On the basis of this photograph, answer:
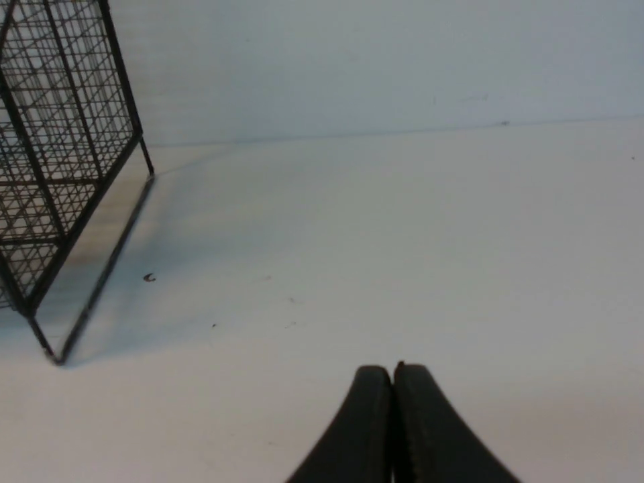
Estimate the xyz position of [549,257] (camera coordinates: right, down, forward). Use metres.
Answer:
(0.157, 0.011, 0.409)

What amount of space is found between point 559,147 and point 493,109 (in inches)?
3.14

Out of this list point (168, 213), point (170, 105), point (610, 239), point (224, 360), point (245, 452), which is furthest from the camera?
point (170, 105)

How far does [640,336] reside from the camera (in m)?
0.337

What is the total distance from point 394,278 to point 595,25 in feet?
1.076

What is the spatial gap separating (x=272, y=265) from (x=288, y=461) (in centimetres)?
16.6

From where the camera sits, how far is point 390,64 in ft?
1.856

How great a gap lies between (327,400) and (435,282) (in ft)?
0.389

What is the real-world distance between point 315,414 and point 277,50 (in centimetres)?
36.0

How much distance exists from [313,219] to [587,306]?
0.213m

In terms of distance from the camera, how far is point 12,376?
0.362 meters

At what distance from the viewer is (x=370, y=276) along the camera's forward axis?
410 mm

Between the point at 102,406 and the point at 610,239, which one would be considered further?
the point at 610,239

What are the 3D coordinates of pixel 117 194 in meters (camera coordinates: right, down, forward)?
(-0.173, -0.040, 0.537)

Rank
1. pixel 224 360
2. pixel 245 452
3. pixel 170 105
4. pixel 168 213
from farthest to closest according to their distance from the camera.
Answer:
pixel 170 105 > pixel 168 213 > pixel 224 360 > pixel 245 452

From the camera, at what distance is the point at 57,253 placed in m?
0.394

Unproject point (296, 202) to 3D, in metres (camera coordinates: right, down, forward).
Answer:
(-0.021, -0.032, 0.507)

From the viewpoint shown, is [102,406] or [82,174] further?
[82,174]

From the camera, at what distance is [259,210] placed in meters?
0.499

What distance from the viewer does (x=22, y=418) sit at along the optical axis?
1.098 feet

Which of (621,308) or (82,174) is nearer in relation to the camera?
(621,308)

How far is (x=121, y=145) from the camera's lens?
0.523 m

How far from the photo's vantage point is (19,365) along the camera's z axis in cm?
37.0
